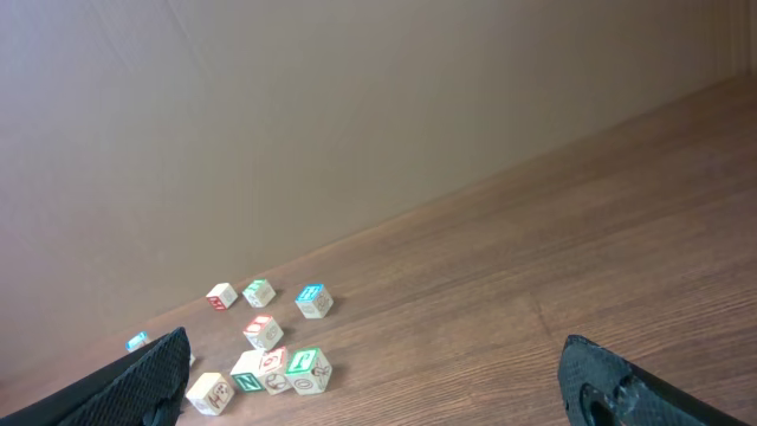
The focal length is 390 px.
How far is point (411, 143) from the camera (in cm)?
59.8
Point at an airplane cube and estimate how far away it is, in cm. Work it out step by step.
Location: (309, 370)
Opposite edges: (305, 350), (311, 393)
Size in pixels = sqrt((311 - 305)^2 + (393 - 350)^2) = 43 px
Real size: about 4.0 cm
Distance = focal length * real size / size in pixels = 390 * 4.0 / 43 = 36.3 cm
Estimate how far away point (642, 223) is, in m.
0.374
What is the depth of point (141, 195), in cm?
62.3
